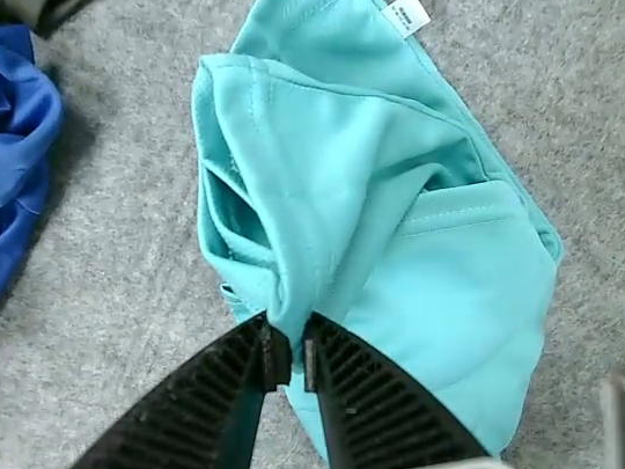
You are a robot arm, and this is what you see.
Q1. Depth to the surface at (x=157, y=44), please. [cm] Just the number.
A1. 21.0

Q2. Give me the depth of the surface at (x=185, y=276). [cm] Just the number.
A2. 23.6

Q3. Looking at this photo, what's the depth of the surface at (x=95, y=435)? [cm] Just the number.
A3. 25.7

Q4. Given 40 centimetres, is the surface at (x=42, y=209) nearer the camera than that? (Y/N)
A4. Y

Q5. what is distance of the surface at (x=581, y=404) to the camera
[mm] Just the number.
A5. 259

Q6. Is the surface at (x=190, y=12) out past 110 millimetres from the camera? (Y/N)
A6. Y

